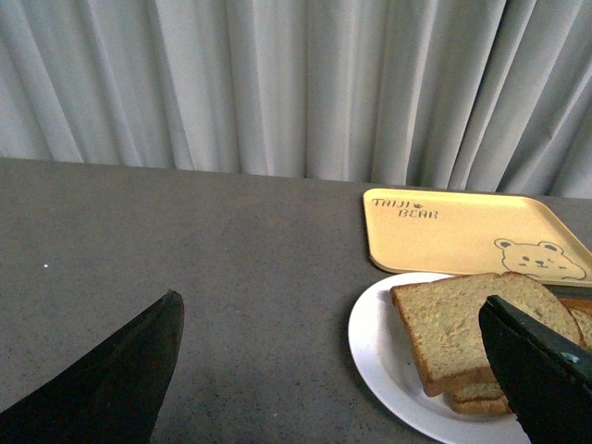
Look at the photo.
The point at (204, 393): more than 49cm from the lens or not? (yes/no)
no
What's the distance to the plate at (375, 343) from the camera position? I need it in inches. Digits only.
14.2
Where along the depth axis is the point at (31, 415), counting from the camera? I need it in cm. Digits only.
5.9
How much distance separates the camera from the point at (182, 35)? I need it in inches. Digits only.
23.4
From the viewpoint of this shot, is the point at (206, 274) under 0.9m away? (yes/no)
yes
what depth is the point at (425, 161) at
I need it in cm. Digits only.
69.8
